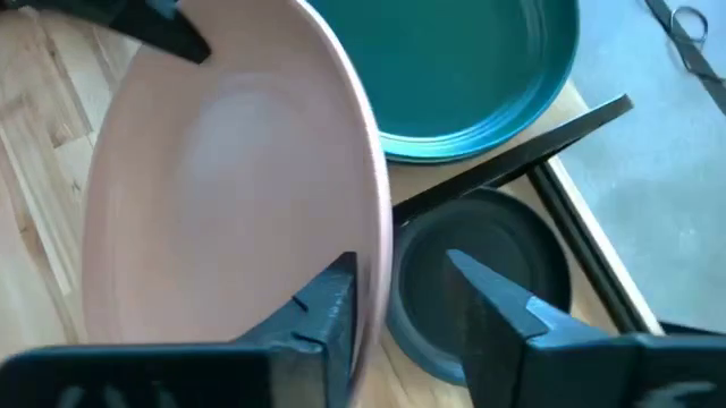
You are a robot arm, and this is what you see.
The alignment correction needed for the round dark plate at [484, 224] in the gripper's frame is 4.4 inches right and 4.1 inches down.
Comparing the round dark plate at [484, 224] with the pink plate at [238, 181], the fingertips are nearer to the pink plate.
